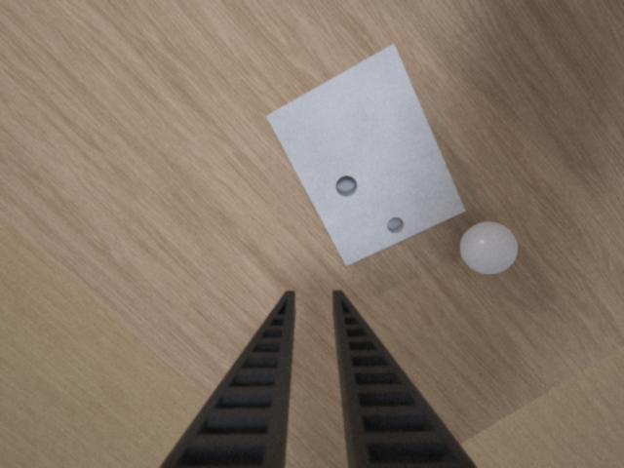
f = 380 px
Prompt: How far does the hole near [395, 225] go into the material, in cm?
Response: About 2.0 cm.

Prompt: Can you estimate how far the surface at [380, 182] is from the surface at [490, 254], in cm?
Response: About 13.4 cm.

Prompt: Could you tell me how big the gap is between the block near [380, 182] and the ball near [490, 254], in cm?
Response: About 2.4 cm.

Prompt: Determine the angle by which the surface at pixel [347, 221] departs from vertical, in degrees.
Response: About 90°.

